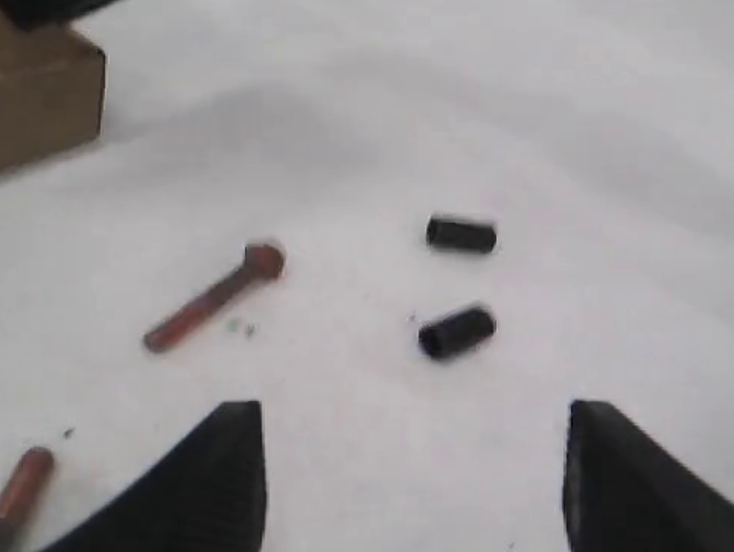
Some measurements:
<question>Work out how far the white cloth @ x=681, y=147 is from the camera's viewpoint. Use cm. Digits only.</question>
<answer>66.6</answer>
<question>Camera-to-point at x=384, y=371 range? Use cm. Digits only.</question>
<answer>34.8</answer>
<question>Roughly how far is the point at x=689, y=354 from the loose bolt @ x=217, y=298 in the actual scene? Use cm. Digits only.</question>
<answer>27.2</answer>
